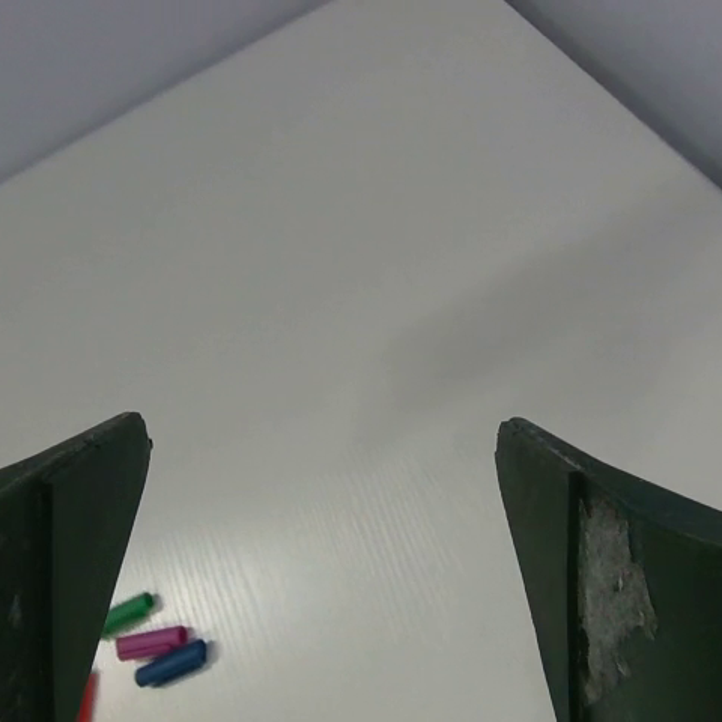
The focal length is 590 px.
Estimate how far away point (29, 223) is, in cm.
54.5
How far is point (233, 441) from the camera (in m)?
0.384
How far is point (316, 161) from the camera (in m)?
0.477
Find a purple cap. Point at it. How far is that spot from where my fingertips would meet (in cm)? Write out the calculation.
Where the fingertips would meet: at (331, 423), depth ≈ 14.9 cm
Purple cap: at (143, 646), depth ≈ 33.1 cm
Forward = object depth - fingertip depth = 33.1 - 14.9 = 18.2 cm
Right of the fingertips ≈ -11.0 cm
Down from the fingertips ≈ 14.6 cm
Straight-line distance = √(forward² + right² + down²) = √(18.2² + (-11.0)² + 14.6²) = 25.8 cm
